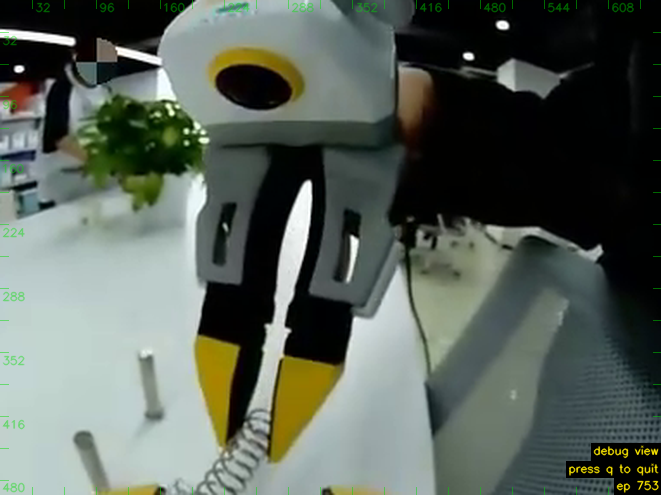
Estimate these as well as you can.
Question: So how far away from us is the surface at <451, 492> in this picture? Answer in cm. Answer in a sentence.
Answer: The surface at <451, 492> lies at roughly 22.9 centimeters from the camera.

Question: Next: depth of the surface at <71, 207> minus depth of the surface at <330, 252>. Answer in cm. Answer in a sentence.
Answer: The depth of the surface at <71, 207> minus the depth of the surface at <330, 252> comes out to 94.5 centimeters.

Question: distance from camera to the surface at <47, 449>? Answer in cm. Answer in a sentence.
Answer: From the lens, the surface at <47, 449> is about 16.6 centimeters away.

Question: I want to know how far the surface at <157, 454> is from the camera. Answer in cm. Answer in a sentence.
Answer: The distance between the lens and the surface at <157, 454> is 19.2 centimeters.

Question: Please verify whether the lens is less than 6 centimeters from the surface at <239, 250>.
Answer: no

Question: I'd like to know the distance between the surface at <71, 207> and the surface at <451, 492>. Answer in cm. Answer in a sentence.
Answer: The surface at <451, 492> lies at a distance from the surface at <71, 207> of about 137.5 centimeters.

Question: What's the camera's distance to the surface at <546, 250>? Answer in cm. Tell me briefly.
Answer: The depth of the surface at <546, 250> is 26.4 centimeters.

